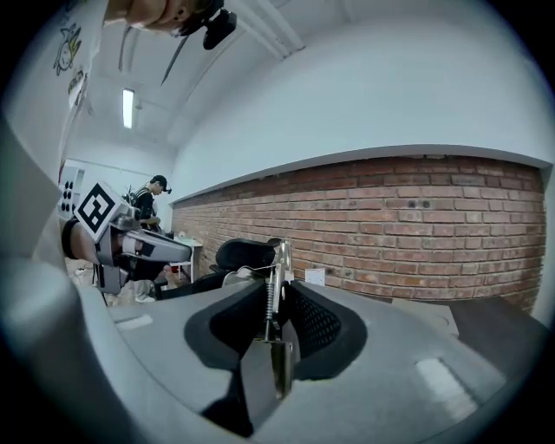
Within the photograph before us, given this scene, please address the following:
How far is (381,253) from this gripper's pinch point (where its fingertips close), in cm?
62.8

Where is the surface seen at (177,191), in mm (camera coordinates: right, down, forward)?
(-1992, -513, 2205)

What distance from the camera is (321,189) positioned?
0.703 m

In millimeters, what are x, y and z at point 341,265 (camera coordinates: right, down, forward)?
(317, 245, 601)

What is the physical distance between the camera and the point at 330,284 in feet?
2.030

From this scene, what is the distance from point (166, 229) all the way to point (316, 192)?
12.021ft

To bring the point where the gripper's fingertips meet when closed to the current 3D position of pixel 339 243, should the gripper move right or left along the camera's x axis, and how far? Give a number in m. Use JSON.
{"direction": "right", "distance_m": 0.317}

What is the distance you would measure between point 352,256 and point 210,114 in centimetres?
252.6

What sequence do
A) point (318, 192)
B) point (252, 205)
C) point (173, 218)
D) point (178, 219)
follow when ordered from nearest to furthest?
point (318, 192) → point (252, 205) → point (178, 219) → point (173, 218)

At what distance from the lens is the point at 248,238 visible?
102.0 centimetres

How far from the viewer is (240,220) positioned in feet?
3.602

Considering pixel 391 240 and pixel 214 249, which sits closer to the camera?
pixel 391 240

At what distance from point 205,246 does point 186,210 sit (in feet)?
3.504

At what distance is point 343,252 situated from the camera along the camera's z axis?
60.3 centimetres

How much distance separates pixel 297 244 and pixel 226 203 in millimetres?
852

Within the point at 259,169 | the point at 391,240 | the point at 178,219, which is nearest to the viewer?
the point at 391,240

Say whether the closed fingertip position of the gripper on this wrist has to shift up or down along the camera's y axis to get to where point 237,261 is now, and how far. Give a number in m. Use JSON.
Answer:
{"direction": "down", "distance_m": 0.124}

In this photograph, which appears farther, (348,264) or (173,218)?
(173,218)

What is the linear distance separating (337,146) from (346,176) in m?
0.168

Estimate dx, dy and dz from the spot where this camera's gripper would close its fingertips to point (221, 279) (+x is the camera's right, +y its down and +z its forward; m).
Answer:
(-0.202, 0.178, 0.330)

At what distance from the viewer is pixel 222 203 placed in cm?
131.1

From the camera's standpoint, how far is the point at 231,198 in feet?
3.971

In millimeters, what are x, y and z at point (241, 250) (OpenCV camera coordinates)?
(-142, 128, 491)

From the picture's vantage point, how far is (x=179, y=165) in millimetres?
2394

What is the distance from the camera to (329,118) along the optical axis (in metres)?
0.557

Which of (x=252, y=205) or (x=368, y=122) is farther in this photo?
(x=252, y=205)

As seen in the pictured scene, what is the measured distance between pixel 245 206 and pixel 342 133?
851 millimetres
